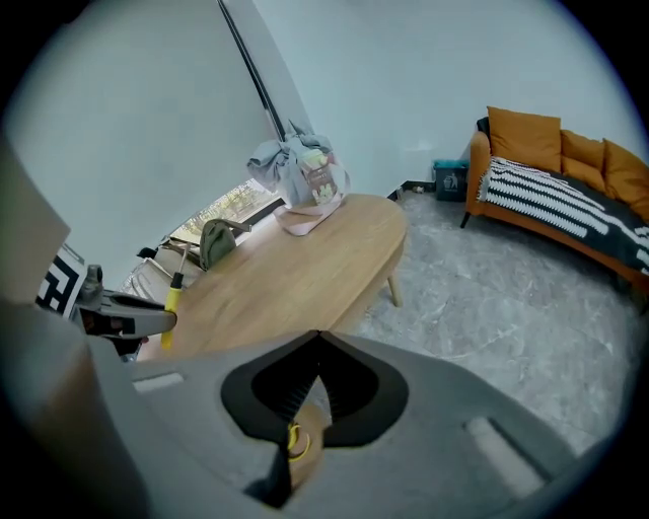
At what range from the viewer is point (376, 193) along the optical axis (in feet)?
3.545

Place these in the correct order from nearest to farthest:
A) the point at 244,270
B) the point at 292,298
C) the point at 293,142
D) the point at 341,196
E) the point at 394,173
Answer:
the point at 292,298
the point at 244,270
the point at 341,196
the point at 293,142
the point at 394,173

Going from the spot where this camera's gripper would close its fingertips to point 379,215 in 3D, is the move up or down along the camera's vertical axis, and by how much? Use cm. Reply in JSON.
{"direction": "up", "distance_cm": 15.7}

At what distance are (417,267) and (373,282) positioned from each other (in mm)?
619

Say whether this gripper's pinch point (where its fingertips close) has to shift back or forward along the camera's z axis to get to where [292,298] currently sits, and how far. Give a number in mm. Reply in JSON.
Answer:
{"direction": "forward", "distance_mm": 160}

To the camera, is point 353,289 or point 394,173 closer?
point 353,289

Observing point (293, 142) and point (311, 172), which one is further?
point (293, 142)

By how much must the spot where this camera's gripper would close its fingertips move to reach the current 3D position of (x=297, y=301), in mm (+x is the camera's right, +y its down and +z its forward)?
(-34, 24, 151)

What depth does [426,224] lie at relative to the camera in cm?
91.9

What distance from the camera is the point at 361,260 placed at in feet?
0.910

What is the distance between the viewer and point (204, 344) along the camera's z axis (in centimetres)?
24.8

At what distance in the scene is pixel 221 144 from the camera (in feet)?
1.918

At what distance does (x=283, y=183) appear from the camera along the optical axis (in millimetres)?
634

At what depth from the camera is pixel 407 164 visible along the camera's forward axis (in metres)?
1.196

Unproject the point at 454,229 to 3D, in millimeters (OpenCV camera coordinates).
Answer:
(848, -174, 788)

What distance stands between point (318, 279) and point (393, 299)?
0.470 m

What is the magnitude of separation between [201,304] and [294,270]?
0.971 feet

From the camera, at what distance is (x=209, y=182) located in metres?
0.620

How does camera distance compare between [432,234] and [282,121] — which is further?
[432,234]

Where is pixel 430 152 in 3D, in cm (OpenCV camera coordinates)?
(91.7, -87.8, 98.1)

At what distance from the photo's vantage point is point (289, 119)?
1.880 ft

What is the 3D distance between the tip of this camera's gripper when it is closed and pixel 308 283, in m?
0.175

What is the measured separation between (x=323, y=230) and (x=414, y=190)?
1380 millimetres

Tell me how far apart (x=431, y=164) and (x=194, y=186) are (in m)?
1.698

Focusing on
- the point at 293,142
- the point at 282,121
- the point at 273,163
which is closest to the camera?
the point at 293,142

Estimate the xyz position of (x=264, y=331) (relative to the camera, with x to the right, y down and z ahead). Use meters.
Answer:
(-0.095, 0.125, 0.232)

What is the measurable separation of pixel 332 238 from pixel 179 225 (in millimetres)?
750
